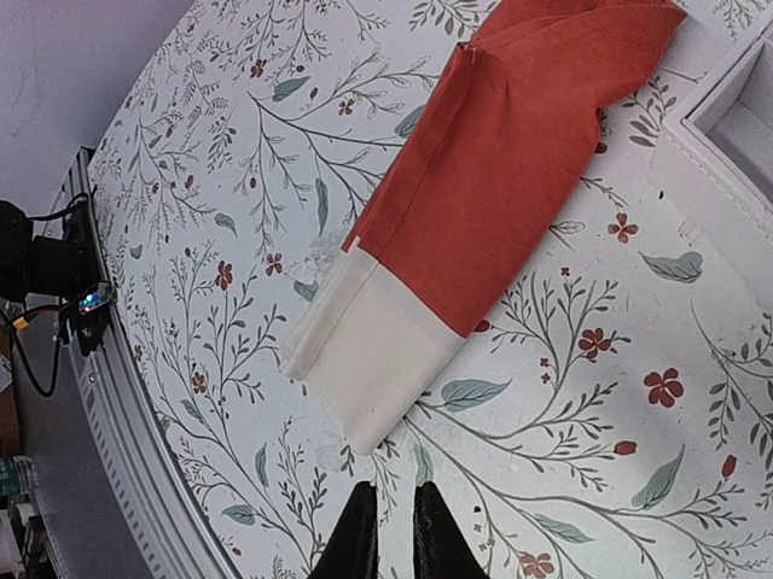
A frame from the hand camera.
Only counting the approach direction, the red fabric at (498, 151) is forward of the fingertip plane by 0.112 meters.
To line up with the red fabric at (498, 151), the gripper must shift right.
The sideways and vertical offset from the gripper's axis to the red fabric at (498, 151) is 0.046 meters to the right and 0.069 meters up.
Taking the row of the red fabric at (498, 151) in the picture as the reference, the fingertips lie below it.
